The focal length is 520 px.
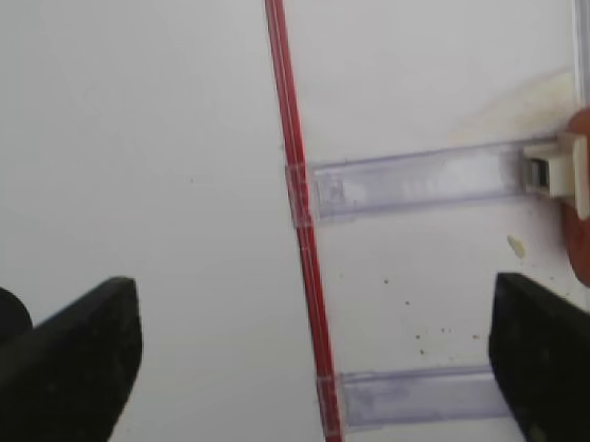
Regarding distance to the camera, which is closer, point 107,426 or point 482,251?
point 107,426

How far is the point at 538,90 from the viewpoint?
0.28m

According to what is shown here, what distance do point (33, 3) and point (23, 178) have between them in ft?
0.35

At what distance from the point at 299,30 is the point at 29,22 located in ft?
0.54

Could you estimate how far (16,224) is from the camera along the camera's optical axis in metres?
0.35

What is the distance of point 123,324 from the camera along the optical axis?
3.92 inches

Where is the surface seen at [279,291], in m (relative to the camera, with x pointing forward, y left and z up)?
(0.330, 0.010, -0.044)

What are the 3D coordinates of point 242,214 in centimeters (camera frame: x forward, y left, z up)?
(32.2, 3.3, 0.4)

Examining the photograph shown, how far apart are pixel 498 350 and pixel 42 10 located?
32.0cm

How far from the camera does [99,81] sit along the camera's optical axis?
0.32 meters

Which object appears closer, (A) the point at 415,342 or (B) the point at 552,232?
(B) the point at 552,232

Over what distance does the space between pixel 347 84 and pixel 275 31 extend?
0.05 meters

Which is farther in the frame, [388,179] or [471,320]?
[388,179]

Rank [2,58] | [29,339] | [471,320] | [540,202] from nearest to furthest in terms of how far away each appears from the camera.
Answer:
[29,339] < [471,320] < [540,202] < [2,58]

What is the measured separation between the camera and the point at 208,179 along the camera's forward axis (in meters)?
0.32

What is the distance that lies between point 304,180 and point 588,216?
15.1 centimetres

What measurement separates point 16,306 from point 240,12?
24.3 cm

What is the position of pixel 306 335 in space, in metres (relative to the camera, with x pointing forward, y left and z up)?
(0.334, -0.008, -0.073)

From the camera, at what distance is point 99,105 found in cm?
31.9

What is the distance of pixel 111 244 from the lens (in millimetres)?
340

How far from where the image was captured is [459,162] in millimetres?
295

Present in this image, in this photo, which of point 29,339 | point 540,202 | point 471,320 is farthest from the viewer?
point 540,202

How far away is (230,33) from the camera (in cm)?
29.7
